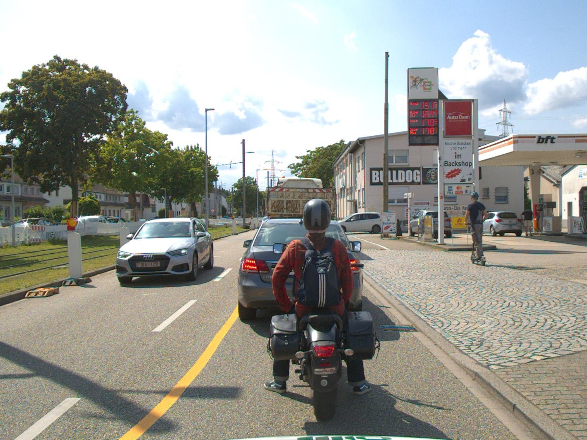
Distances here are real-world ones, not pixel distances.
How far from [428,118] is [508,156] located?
8.68 m

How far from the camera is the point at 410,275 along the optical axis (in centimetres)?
1460

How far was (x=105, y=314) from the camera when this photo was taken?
964 cm

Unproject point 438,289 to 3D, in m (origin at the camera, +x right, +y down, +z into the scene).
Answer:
(2.91, 1.33, 11.83)

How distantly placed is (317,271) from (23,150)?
4075 cm

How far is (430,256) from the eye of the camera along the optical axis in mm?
20658

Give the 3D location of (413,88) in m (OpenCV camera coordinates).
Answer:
(5.17, -5.38, 25.31)

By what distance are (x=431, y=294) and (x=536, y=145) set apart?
19.7 m

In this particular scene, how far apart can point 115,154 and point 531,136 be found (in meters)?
38.1

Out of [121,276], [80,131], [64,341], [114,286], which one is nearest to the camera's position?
[64,341]

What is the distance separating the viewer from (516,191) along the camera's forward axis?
195ft

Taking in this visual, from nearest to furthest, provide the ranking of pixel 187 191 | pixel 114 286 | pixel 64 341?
pixel 64 341, pixel 114 286, pixel 187 191

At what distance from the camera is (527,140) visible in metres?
28.2

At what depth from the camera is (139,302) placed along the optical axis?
1092 centimetres

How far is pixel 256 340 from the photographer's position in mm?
7509

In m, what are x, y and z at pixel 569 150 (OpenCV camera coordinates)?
(13.38, -3.22, 28.25)

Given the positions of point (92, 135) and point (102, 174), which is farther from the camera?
point (102, 174)

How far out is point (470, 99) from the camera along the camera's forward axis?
25267 mm

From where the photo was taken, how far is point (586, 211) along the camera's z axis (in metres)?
30.2

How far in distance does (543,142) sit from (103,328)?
25225 millimetres

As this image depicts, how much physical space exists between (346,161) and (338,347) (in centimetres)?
6131

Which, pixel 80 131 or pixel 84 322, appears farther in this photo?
pixel 80 131
